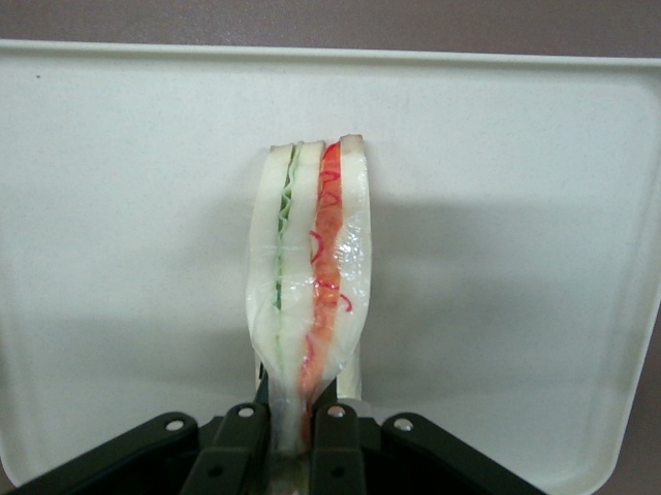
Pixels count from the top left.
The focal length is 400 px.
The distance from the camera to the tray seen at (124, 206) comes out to 8.2 in.
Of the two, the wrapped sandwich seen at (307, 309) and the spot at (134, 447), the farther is the wrapped sandwich seen at (307, 309).
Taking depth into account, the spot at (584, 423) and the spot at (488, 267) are 5.0 in apart.
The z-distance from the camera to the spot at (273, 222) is 6.3 in.
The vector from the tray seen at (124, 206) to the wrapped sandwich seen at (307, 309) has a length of 5.0 in.
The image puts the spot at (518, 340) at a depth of 9.2 in.
